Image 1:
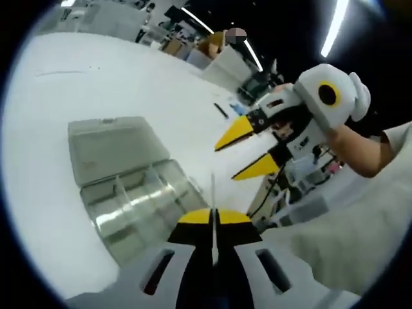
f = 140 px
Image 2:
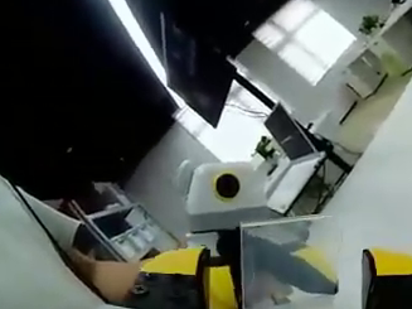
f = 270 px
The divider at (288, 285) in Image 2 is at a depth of 114mm.
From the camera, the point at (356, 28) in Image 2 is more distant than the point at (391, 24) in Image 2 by 1408mm.
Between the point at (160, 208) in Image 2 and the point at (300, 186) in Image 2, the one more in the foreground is the point at (300, 186) in Image 2.
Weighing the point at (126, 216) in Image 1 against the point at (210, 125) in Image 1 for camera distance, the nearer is the point at (126, 216) in Image 1.
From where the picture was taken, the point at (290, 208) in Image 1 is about 1043mm away.
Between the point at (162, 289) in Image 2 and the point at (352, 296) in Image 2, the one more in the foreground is the point at (162, 289) in Image 2.
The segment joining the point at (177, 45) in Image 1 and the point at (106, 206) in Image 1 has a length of 4071mm.
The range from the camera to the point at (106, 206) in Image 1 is 137mm.
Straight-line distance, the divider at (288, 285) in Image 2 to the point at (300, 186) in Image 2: 834mm.
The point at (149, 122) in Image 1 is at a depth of 305mm.
